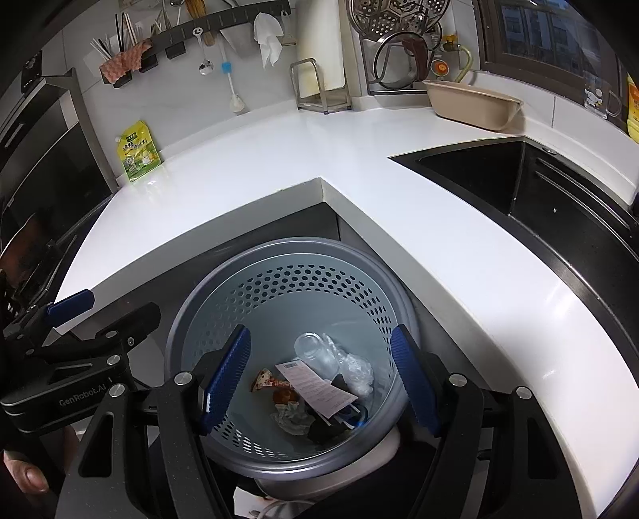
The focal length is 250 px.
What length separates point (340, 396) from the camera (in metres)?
0.36

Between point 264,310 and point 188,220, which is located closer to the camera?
point 188,220

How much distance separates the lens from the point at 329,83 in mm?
467

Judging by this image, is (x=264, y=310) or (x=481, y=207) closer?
(x=481, y=207)

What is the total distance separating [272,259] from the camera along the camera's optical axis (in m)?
0.31

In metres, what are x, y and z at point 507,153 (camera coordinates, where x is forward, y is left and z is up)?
(0.337, -0.369, 0.235)

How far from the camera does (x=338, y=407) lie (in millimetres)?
343

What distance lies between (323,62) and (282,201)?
45.8 centimetres

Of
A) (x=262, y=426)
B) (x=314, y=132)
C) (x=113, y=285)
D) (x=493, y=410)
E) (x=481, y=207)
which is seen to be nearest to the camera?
(x=493, y=410)

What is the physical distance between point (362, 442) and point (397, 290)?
0.14 metres

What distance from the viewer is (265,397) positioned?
1.261 ft

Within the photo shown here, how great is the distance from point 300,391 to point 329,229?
26.0 centimetres

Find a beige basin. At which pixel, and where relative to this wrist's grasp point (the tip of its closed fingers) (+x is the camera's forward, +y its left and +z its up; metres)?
[473, 103], offset (0.201, -0.301, 0.371)

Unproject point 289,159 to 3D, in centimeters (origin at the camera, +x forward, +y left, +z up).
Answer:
(33.4, 4.6, 16.7)

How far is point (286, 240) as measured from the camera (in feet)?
0.99

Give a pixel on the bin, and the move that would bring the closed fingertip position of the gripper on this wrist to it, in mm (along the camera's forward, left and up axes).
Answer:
[288,351], offset (287, 59, -104)

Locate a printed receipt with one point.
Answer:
[320, 385]

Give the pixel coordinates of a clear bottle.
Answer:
(315, 353)

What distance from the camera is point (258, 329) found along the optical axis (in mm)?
370

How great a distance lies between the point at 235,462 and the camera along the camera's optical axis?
14.3cm

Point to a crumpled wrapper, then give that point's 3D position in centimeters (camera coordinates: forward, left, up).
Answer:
(271, 385), at (38.1, 8.4, -19.1)
